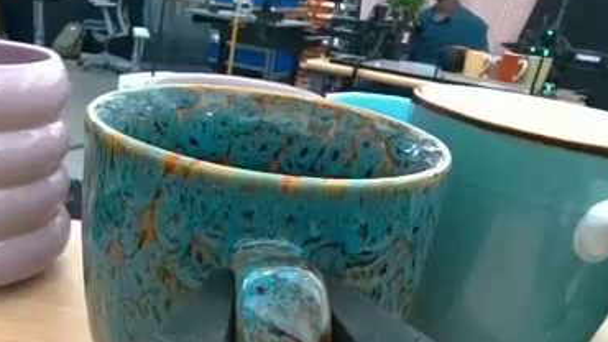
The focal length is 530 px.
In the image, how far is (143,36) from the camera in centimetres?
336.3

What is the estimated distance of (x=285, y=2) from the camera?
2920 mm

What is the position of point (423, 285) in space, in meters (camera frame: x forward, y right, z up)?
(0.212, 0.045, -0.044)

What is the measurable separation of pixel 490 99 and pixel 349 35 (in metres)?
2.921

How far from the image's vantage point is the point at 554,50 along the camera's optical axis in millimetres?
2579

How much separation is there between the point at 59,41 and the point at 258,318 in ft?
18.891

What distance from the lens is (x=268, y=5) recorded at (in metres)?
2.912

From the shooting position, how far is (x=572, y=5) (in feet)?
13.286

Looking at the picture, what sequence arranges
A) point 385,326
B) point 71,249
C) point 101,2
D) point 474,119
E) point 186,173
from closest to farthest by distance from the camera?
1. point 385,326
2. point 186,173
3. point 474,119
4. point 71,249
5. point 101,2

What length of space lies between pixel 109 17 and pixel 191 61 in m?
2.123

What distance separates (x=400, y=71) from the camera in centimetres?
257.5

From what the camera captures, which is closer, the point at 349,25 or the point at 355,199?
the point at 355,199

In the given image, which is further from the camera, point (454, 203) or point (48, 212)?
point (48, 212)

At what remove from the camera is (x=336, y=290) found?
95 millimetres

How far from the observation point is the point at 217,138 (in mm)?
180

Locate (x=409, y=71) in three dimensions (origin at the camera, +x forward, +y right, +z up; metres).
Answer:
(2.570, 0.474, 0.454)

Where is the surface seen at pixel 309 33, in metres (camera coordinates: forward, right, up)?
(3.054, 0.019, 0.766)

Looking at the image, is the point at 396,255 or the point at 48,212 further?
the point at 48,212

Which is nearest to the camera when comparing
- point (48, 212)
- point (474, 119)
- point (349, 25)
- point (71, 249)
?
point (474, 119)

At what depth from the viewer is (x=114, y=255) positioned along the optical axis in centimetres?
11.4

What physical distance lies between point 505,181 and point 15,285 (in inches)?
8.67

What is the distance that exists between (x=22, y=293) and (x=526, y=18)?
13.742 ft

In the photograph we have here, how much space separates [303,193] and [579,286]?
133mm
